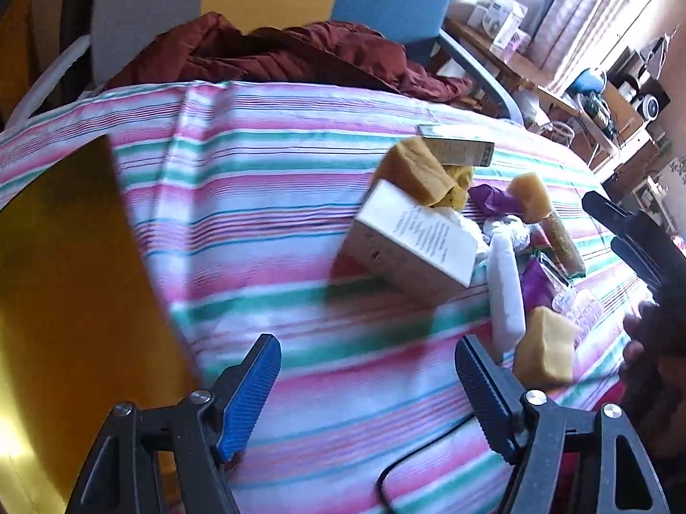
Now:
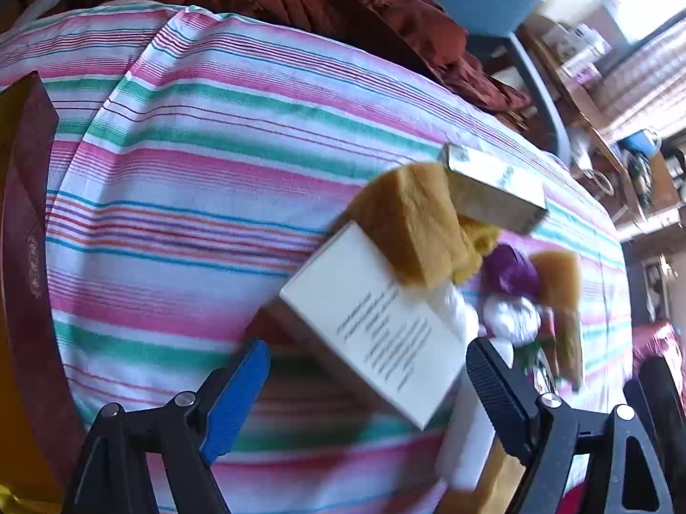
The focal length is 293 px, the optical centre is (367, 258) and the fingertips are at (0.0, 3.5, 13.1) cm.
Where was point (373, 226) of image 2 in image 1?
[393, 178]
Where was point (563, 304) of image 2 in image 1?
[540, 211]
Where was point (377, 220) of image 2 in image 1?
[394, 175]
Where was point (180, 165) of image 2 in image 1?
[251, 183]
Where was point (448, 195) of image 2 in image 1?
[429, 151]
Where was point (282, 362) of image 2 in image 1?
[362, 284]
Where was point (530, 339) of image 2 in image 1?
[525, 241]
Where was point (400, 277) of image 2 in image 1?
[419, 201]
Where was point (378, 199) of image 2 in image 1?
[390, 163]
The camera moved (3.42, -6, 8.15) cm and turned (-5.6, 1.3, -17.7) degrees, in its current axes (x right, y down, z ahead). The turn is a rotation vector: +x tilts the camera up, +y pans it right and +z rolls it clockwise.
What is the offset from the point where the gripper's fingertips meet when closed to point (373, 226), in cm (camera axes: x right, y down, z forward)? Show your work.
In image 1: (393, 178)
Lens distortion: small
Without the rotation = (393, 178) rotated by (5.6, -1.3, 17.7) degrees = (415, 158)
Disparity in y = 158 − 226 = -68 px
Pixels from centre = 158 − 258 = -100 px
Depth = (focal length × move down − pixels from centre × move ahead) / disparity = (293 × (-6) − (-100) × 8.15) / (-68) = (-1758 − (-815)) / (-68) = -943 / (-68) = 13.9 cm
Right of the camera = (x − centre x) × depth / focal length = (373 − 367) × 13.9 / 293 = 0.3 cm
Down from the camera = (y − centre y) × depth / focal length = (226 − 258) × 13.9 / 293 = -1.5 cm
Offset = (right, down, depth) − fingertips = (0.3, -1.5, 13.9) − (0.0, 3.5, 13.1) = (0.3, -5.0, 0.8) cm
Between the fingers? no
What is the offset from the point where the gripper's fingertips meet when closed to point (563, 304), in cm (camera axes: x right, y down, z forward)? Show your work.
In image 1: (540, 211)
Lens distortion: too large to triangulate
Depth by eye ≈ 20.7 cm
Right of the camera ≈ 16.7 cm
Down from the camera ≈ 3.9 cm
Offset = (right, down, depth) − fingertips = (16.7, 3.9, 20.7) − (0.0, 3.5, 13.1) = (16.7, 0.4, 7.6) cm
Between the fingers? no
